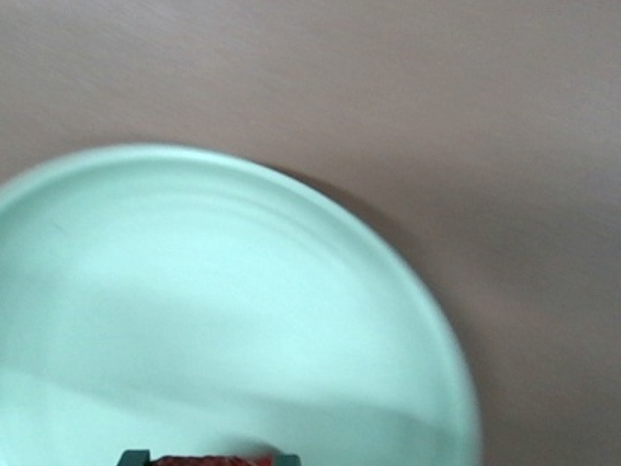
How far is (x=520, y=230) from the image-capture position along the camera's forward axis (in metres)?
0.198

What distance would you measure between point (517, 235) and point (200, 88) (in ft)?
0.374

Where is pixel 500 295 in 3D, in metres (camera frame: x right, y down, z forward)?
(0.063, 0.021, 0.202)

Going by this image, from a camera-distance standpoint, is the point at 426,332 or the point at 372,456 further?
the point at 372,456

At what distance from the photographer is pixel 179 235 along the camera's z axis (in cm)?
20.0

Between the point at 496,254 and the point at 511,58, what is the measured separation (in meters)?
0.061

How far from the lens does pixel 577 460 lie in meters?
0.211

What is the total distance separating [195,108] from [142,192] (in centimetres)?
3.3

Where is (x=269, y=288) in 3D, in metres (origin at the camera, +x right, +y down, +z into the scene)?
(-0.014, 0.019, 0.202)

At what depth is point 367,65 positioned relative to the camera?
0.627ft

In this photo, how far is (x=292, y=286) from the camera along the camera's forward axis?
0.201 m

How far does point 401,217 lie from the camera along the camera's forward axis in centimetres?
19.9

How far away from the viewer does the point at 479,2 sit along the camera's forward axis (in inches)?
7.33

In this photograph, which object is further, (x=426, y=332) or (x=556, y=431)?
(x=556, y=431)

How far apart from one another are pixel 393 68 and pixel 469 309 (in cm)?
8.3

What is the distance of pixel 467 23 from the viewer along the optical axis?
187 millimetres

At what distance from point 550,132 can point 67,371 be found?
0.188 metres

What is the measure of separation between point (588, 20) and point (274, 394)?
0.154 m

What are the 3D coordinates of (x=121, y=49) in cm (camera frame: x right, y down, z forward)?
(-6.3, -6.1, 19.5)

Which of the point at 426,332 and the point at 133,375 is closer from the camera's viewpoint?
the point at 426,332

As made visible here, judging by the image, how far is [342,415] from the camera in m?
0.209
